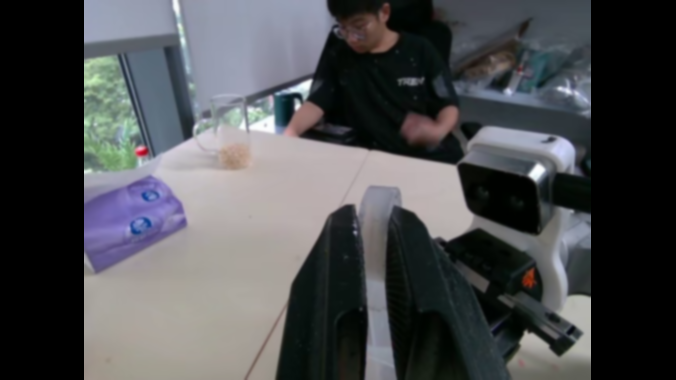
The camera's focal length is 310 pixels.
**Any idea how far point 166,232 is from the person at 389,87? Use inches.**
33

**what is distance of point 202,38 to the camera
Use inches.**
34

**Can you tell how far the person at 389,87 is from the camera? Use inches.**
41

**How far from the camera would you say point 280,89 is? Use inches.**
48

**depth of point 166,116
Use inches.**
34

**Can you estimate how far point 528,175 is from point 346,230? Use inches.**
4

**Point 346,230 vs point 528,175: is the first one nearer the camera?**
yes

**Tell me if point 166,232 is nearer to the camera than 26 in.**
yes

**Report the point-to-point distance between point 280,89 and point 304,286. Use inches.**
49

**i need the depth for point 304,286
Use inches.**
3

